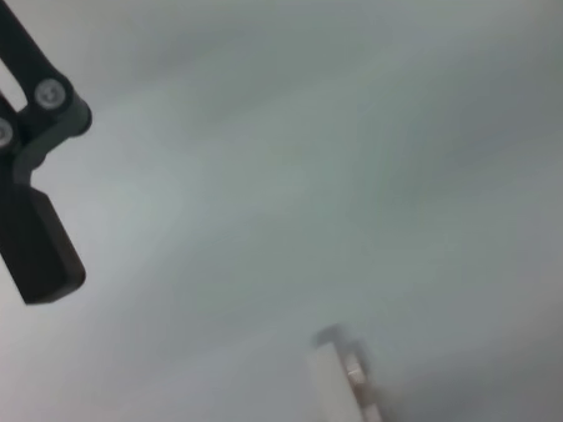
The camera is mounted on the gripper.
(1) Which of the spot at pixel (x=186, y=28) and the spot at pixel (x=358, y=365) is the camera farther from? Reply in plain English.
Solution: Farther: the spot at pixel (x=186, y=28)
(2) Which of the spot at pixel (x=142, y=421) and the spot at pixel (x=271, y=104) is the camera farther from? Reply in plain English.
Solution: Farther: the spot at pixel (x=271, y=104)
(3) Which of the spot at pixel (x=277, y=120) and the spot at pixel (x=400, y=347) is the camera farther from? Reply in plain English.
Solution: Farther: the spot at pixel (x=277, y=120)
